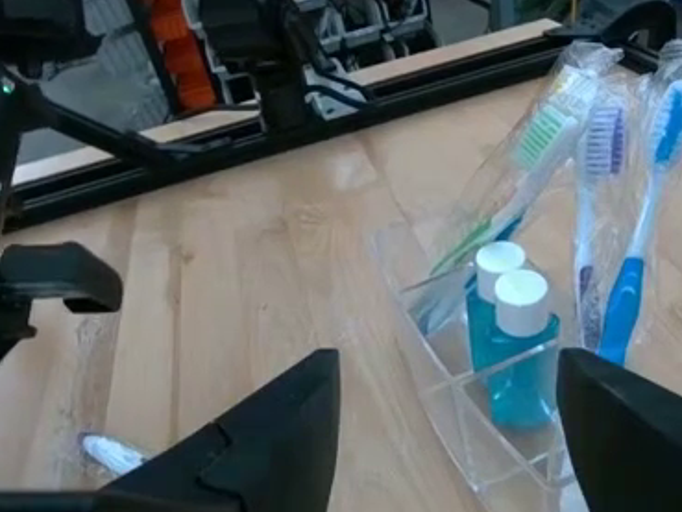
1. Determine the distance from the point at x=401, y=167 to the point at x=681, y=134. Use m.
The distance is about 0.365 m.
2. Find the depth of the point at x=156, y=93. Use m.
Close to 2.653 m.
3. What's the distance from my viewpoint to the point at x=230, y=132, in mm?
Approximately 667 mm.
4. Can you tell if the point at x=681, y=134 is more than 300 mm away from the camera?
no
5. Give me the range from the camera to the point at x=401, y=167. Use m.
I'd say 0.561 m.
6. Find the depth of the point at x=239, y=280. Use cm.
Roughly 47.4 cm.
